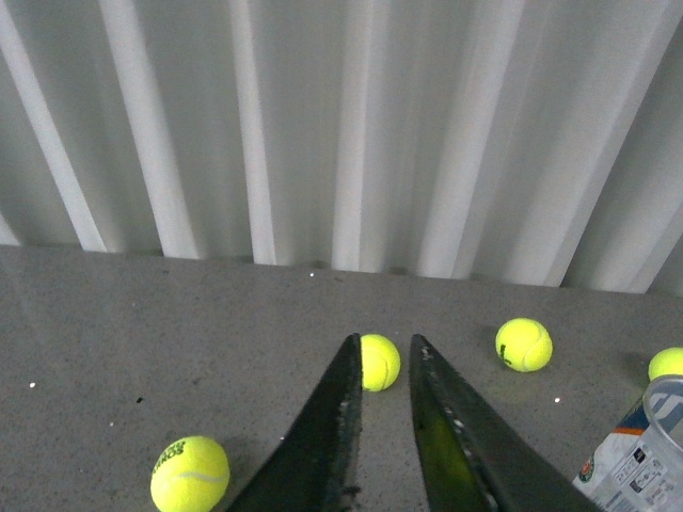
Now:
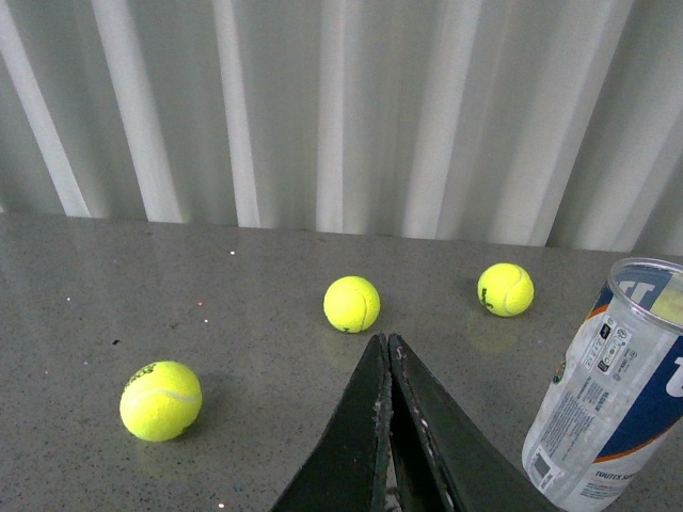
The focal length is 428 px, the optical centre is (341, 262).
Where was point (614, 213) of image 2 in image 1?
[632, 257]
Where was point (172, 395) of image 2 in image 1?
[202, 477]
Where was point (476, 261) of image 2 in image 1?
[492, 305]
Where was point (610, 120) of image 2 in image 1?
[633, 167]
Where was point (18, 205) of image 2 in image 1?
[35, 237]
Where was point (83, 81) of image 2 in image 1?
[101, 122]
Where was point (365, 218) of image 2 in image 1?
[381, 256]
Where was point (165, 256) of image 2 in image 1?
[183, 298]
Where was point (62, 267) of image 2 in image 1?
[82, 310]
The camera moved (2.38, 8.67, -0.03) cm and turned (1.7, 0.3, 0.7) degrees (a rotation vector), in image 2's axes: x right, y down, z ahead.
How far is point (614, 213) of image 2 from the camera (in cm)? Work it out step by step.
In image 1: (632, 257)
Lens distortion: small
Corrected for the turn = (632, 257) rotated by (-1.7, -0.3, -0.7) degrees = (629, 266)
Disparity in y = 266 - 213 = 53 px
Pixels from centre = 266 - 262 = 4 px
Depth = (focal length * move down - pixels from centre * move ahead) / disparity = (428 * 8.67 - 4 * (-0.03)) / 53 = (3710.76 - (-0.12)) / 53 = 3710.88 / 53 = 70.0 cm
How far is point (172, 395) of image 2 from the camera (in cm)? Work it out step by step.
In image 1: (202, 477)
Lens distortion: small
Corrected for the turn = (202, 477) rotated by (-1.7, -0.3, -0.7) degrees = (200, 495)
Disparity in y = 495 - 395 = 100 px
Pixels from centre = 495 - 262 = 233 px
Depth = (focal length * move down - pixels from centre * move ahead) / disparity = (428 * 8.67 - 233 * (-0.03)) / 100 = (3710.76 - (-6.99)) / 100 = 3717.75 / 100 = 37.2 cm
